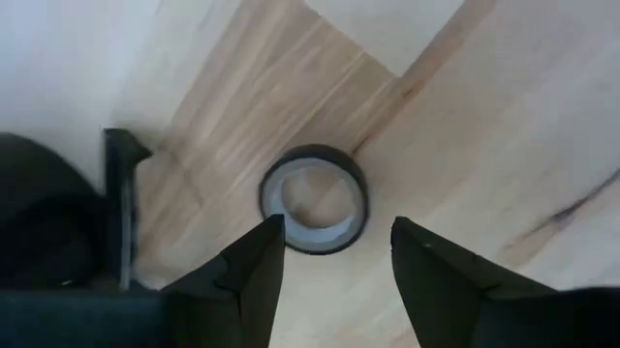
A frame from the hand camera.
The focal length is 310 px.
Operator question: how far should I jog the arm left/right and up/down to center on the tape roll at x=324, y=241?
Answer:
Just 0.2 inches to the left and 0.6 inches down.
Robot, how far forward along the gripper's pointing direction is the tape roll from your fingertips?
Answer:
I'd say 0.7 inches.
